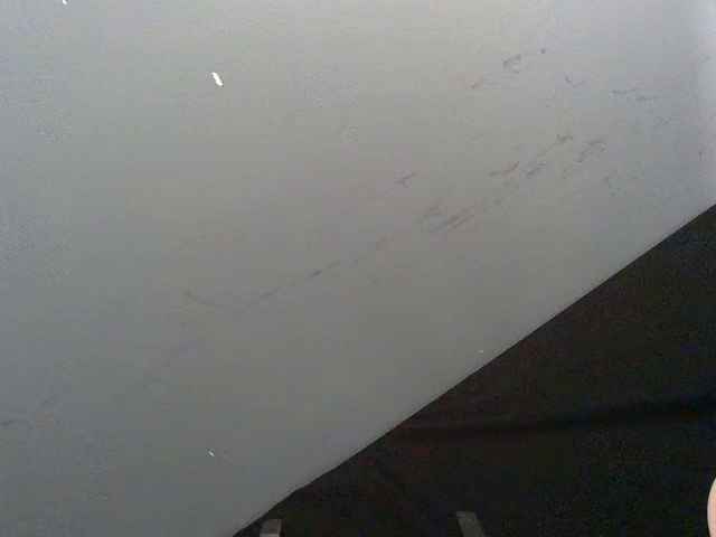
[request] depth from camera for the point at (220, 282)
I need it in centimetres. Format: JSON
[reply] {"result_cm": 38.0}
[request] Next: the point at (285, 483) or the point at (79, 411), which is closer to the camera? Format: JSON
[reply] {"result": "point at (79, 411)"}
[request] Distance of the point at (289, 191) from the lens? I need it in centimetres. Format: JSON
[reply] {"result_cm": 38.2}
